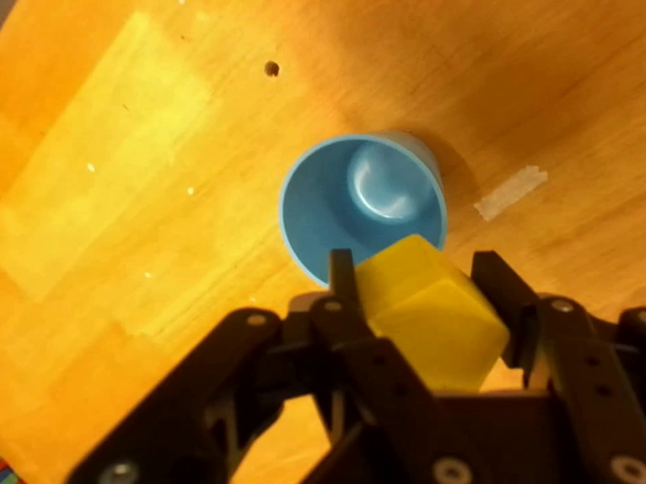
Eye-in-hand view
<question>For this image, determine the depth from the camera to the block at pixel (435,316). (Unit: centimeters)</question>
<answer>13.8 cm.</answer>
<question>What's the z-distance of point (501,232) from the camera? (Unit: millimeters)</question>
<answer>279 mm.</answer>
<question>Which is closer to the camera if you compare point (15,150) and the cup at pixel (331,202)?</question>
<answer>The cup at pixel (331,202).</answer>
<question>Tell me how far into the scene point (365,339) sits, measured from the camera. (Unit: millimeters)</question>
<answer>103 mm.</answer>
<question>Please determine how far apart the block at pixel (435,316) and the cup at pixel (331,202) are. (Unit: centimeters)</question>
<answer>14.6 cm.</answer>
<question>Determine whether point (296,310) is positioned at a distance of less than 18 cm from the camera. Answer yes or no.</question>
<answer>Yes.</answer>
